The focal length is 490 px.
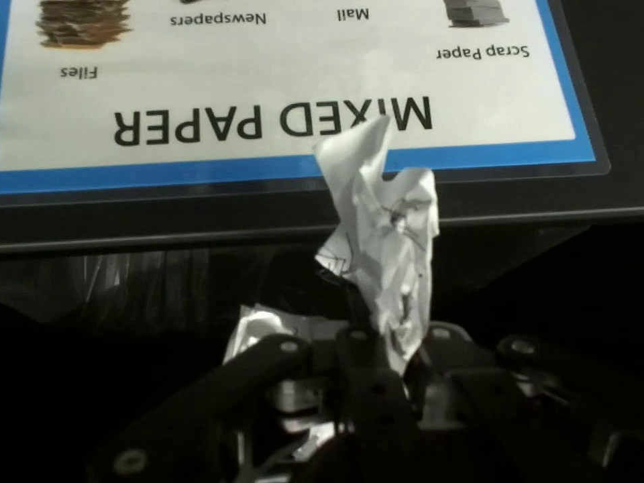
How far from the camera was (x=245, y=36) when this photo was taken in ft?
0.80

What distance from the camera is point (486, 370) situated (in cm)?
10.7

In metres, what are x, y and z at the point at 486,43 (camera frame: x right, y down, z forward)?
(0.082, -0.100, 0.257)

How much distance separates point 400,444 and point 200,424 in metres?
0.04

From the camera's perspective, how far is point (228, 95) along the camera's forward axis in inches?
9.12

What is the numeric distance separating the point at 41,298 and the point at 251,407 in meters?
0.34

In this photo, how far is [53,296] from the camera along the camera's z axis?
400 millimetres

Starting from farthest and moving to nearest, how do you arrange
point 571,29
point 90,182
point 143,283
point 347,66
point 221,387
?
point 143,283, point 571,29, point 347,66, point 90,182, point 221,387

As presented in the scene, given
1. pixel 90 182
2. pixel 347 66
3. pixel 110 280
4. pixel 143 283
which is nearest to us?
pixel 90 182

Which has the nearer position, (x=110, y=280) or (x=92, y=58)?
(x=92, y=58)

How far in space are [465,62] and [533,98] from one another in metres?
0.04

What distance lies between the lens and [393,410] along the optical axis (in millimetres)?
92

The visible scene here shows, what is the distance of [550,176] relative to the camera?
0.24 m

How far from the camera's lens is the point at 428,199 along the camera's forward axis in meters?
0.15

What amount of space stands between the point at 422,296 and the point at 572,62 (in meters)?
0.19

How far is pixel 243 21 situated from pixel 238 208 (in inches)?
3.98

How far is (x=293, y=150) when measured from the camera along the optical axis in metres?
0.23

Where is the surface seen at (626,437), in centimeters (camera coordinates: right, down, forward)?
(6.3, 4.1, 10.8)

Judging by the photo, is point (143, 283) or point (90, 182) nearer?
point (90, 182)

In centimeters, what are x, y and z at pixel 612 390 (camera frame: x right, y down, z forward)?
(6.1, 3.1, 10.9)

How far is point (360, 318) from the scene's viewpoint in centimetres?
14.2

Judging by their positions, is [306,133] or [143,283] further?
[143,283]

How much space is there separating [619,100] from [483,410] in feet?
0.72
